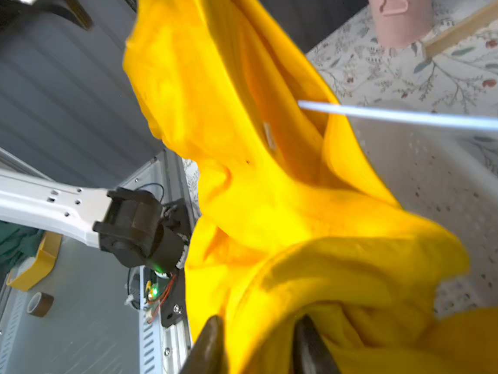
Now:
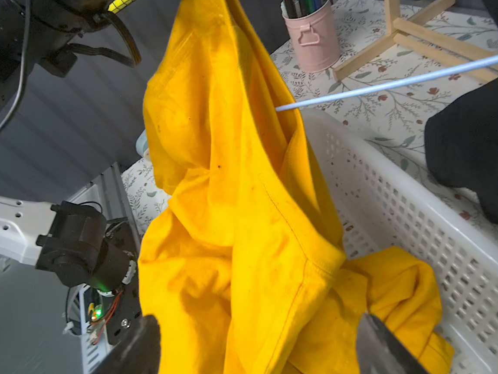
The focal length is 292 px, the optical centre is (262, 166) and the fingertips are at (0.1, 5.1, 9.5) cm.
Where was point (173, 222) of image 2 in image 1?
[216, 224]
